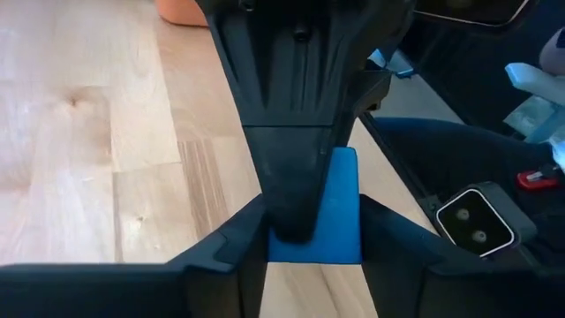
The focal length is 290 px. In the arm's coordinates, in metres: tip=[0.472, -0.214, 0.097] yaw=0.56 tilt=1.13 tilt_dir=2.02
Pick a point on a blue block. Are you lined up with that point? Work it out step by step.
Blue block: at (334, 246)
Where the gripper would land if lowered vertically: (311, 212)
Offset right in the image: about 0.003 m
Offset up in the image: about -0.020 m
Image right, in the arm's axes = (cos(yaw), sin(yaw)) = (cos(0.56), sin(0.56)) = (0.847, 0.531)
Image up, in the arm's axes = (-sin(yaw), cos(yaw)) = (-0.531, 0.847)
Move = offset right * image right + offset up * image up = 0.003 * (0.847, 0.531) + (-0.020) * (-0.531, 0.847) = (0.013, -0.015) m
New position = tip + move = (0.472, -0.214) + (0.013, -0.015) = (0.485, -0.229) m
Length of the move = sqrt(0.013^2 + (-0.015)^2) = 0.01985 m
Lined up (within 0.02 m)? 0.01985 < 0.02, so yes
